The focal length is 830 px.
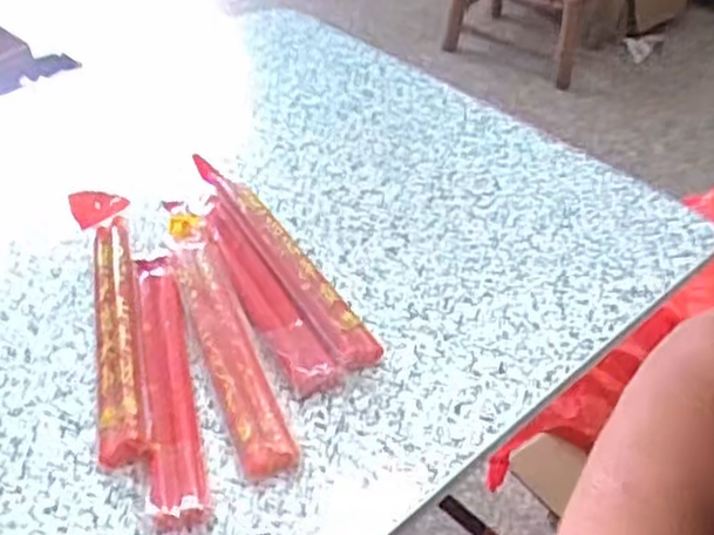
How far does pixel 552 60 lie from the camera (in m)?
1.900

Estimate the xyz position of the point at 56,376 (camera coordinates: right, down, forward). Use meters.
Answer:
(-0.230, 0.084, 0.647)

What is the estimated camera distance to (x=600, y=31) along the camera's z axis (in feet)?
6.069

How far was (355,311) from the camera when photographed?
0.690 metres

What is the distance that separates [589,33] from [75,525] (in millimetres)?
1639

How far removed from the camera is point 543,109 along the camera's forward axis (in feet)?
6.497

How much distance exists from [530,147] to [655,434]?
58.0 cm

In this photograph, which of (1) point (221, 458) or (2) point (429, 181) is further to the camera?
(2) point (429, 181)

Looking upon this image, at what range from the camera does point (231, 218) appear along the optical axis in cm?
75.3

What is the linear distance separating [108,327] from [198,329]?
70mm

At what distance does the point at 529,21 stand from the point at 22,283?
141.3cm

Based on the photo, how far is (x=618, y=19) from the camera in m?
1.868

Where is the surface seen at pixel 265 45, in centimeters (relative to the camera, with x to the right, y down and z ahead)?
(-11.3, -27.5, 104.8)

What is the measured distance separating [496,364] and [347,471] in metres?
0.155

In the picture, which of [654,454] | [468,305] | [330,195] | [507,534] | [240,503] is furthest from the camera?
[507,534]

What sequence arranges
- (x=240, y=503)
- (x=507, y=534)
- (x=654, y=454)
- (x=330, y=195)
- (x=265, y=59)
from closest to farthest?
1. (x=654, y=454)
2. (x=240, y=503)
3. (x=330, y=195)
4. (x=265, y=59)
5. (x=507, y=534)

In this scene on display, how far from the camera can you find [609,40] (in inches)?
74.12

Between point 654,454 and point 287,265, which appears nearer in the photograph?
point 654,454

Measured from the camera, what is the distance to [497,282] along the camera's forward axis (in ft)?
2.390

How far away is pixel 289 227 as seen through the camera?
77.1 centimetres

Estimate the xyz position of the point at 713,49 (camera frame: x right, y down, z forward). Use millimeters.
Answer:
(863, -526, 1992)

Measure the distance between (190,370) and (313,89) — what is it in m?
0.421

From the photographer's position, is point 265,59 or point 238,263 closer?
point 238,263
